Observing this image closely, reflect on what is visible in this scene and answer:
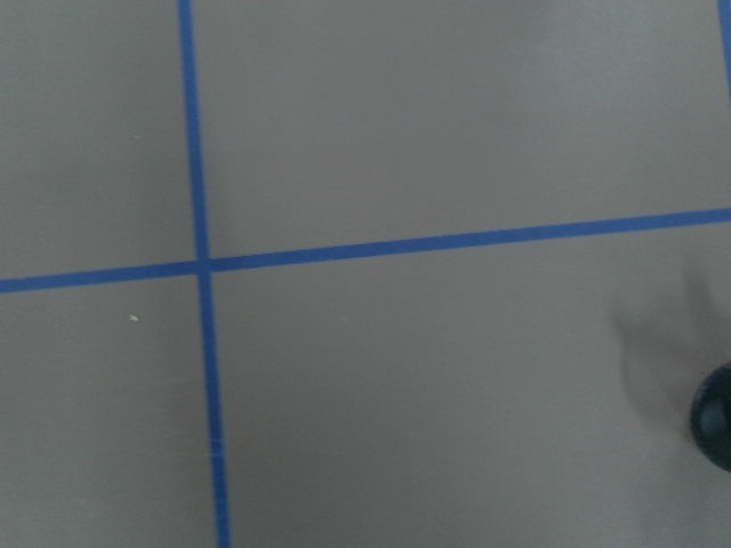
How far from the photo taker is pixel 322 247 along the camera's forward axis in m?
0.378

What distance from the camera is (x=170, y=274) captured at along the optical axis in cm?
38.0

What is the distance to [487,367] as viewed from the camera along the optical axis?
1.237ft

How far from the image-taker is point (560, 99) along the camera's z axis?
0.377 m

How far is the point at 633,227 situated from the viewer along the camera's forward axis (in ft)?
1.233

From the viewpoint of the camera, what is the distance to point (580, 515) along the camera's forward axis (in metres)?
0.376

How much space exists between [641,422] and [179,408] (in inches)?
12.94

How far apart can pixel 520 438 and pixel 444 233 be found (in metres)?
0.156

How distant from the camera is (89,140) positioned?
0.380m

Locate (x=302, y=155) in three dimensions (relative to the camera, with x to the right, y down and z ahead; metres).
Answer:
(-0.045, -0.086, 0.378)

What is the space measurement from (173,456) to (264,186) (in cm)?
20.4

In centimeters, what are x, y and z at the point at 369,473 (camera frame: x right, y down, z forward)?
(0.3, 14.0, 37.8)

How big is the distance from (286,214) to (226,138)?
6.9 cm

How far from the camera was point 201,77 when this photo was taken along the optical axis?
0.380m

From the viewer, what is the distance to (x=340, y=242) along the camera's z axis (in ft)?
1.240

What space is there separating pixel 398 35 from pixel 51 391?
0.356 m

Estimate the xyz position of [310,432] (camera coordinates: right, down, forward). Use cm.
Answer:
(-3.9, 11.1, 37.8)
